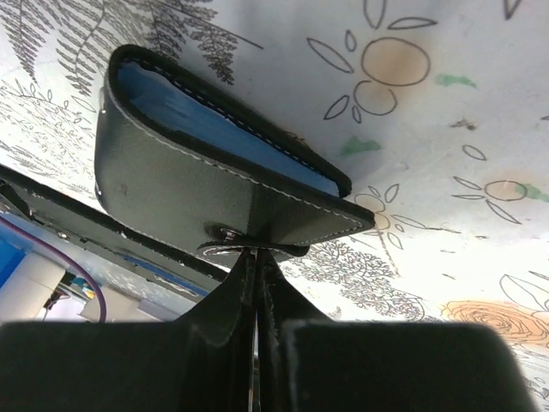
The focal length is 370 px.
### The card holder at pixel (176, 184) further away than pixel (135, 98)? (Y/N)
Y

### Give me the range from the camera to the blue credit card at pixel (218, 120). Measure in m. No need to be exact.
0.10 meters from the camera.

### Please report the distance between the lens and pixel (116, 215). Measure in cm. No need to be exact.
I'd say 16 centimeters.

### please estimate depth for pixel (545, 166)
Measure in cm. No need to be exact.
It's 8 centimeters away.

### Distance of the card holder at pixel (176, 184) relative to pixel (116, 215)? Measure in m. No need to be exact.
Somewhere around 0.06 meters.

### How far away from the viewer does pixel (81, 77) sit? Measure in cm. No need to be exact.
Close to 12 centimeters.

